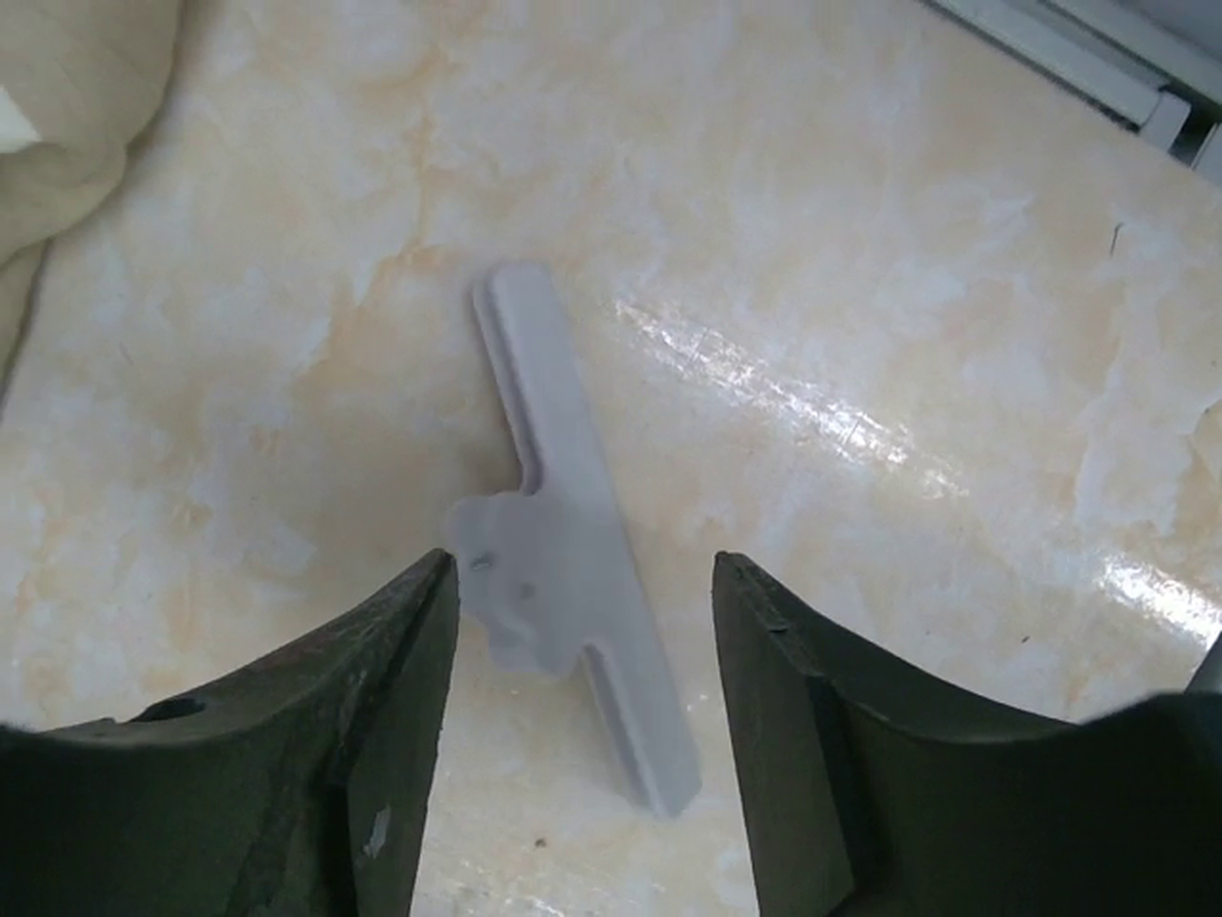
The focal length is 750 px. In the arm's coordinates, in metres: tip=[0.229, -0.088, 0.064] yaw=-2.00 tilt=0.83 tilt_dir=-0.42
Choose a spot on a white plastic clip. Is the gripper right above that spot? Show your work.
White plastic clip: at (554, 440)
Where the gripper would land: (597, 532)
Error right in the image ≈ -0.011 m
Error up in the image ≈ 0.025 m
Image right, in the arm's axes = (cos(yaw), sin(yaw)) = (cos(-2.00), sin(-2.00)) = (-0.416, -0.909)
Image up, in the arm's axes = (-sin(yaw), cos(yaw)) = (0.909, -0.416)
Move = error right * image right + error up * image up = -0.011 * (-0.416, -0.909) + 0.025 * (0.909, -0.416) = (0.027, 0.000) m
New position = tip + move = (0.229, -0.088) + (0.027, 0.000) = (0.256, -0.088) m
Length of the move = sqrt(0.027^2 + 0.000^2) = 0.027 m
Lined up (within 0.02 m)? 0.027 >= 0.02, so no
